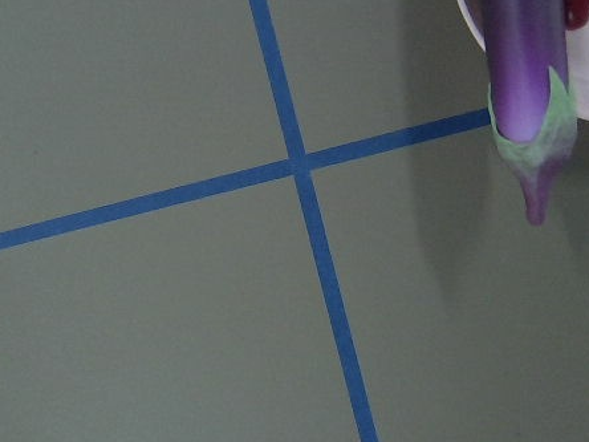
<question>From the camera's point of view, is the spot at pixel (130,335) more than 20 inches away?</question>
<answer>No</answer>
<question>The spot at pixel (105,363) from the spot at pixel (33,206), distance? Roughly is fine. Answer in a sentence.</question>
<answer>The straight-line distance between the spot at pixel (105,363) and the spot at pixel (33,206) is 4 inches.</answer>
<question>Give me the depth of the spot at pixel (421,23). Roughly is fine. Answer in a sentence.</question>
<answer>From where the picture was taken, the spot at pixel (421,23) is about 14 inches away.</answer>
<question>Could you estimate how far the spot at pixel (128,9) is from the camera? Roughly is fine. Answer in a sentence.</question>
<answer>From the look of it, the spot at pixel (128,9) is 14 inches from the camera.</answer>
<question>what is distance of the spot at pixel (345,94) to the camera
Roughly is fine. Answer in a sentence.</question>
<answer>The distance between the camera and the spot at pixel (345,94) comes out to 14 inches.</answer>
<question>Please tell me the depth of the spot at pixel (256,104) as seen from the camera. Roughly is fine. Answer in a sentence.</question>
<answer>The range from the camera to the spot at pixel (256,104) is 14 inches.</answer>
